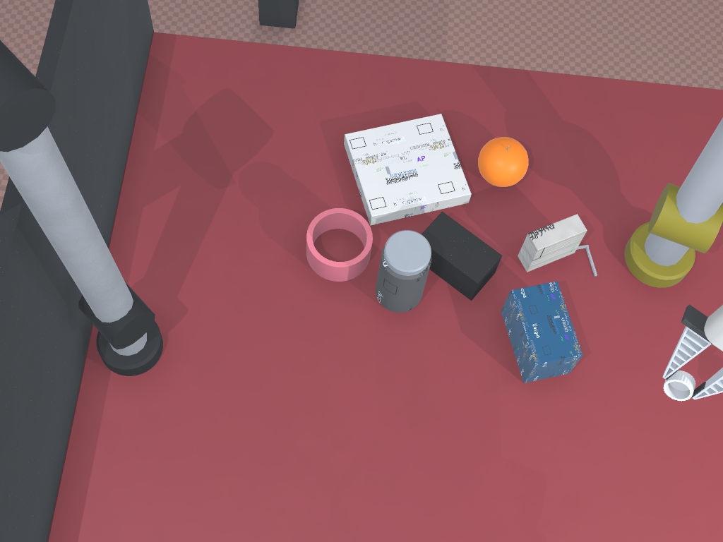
<question>How far are the box near (541, 332) and the cap near (680, 386) from each other?
Options: 0.55 m | 0.95 m | 0.32 m</question>
<answer>0.32 m</answer>
<question>Tell me the distance between the camera and the cap near (680, 386).
Options: 1.05 m | 2.22 m | 4.70 m</question>
<answer>1.05 m</answer>
<question>In this image, is the box near (541, 332) over 2 m away from the camera?
Options: No | Yes</question>
<answer>No</answer>
<question>From this vantage point, how far off is the jar near (403, 271)?
Options: 1.31 m | 0.29 m | 0.79 m | 0.48 m</question>
<answer>1.31 m</answer>
<question>Which is farther from the spot the photo was taken from, the surface at (2, 79) or the surface at (688, 522)?
Options: the surface at (2, 79) | the surface at (688, 522)</question>
<answer>the surface at (688, 522)</answer>
<question>Say the depth of the surface at (527, 379).
Options: 0.78 m | 1.38 m</question>
<answer>1.38 m</answer>
<question>What's the depth of the surface at (558, 246) in this frame?
Options: 1.42 m | 0.72 m | 5.57 m | 2.82 m</question>
<answer>1.42 m</answer>
